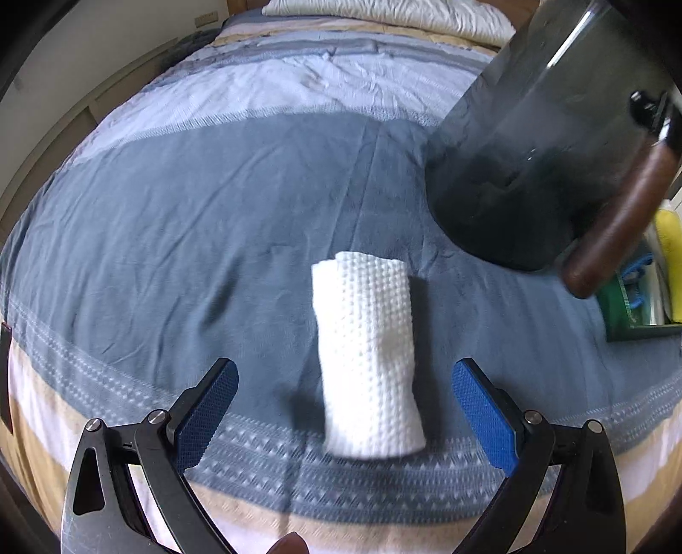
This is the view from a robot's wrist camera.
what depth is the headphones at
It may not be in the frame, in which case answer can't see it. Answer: can't see it
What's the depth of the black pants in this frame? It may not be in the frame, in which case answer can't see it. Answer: can't see it
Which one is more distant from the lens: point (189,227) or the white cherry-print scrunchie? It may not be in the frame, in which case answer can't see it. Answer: can't see it
